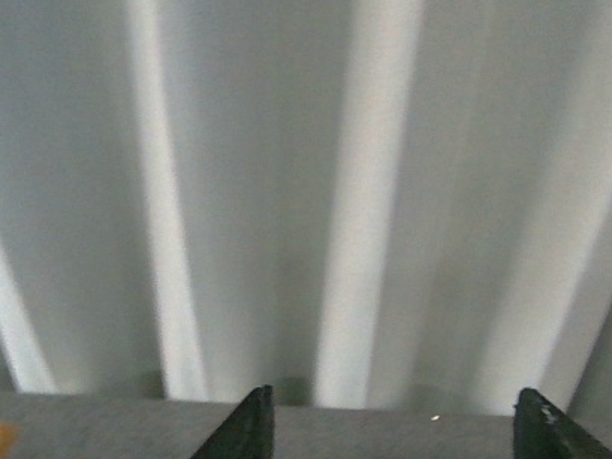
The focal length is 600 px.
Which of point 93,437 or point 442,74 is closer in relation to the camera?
point 442,74

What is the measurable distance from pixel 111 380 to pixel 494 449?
371 millimetres

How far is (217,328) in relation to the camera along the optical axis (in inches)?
19.99

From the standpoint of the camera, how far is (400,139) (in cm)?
41.6

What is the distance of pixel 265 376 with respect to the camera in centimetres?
56.8

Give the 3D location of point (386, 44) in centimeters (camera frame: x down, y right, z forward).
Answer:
(-11.7, 5.2, 38.7)

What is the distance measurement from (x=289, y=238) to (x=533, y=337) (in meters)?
0.228

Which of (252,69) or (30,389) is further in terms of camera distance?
(30,389)

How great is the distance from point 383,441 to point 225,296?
0.196 meters

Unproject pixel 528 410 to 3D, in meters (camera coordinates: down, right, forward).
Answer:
(0.028, 0.035, 0.090)

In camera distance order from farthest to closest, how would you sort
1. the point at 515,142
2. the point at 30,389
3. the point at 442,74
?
the point at 30,389 > the point at 515,142 > the point at 442,74

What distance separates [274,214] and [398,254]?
0.342 feet

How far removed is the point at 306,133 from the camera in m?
0.452

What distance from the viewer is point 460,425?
547mm

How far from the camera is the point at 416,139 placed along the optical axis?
0.422 m

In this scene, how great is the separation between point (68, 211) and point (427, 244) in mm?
284

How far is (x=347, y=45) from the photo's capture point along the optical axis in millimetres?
406

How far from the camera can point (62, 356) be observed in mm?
531

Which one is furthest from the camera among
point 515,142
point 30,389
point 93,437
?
point 30,389

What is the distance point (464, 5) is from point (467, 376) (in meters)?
0.345

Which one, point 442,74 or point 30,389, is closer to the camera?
point 442,74

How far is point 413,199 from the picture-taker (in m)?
0.447

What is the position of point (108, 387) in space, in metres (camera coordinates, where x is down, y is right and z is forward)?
(0.156, -0.193, 0.580)
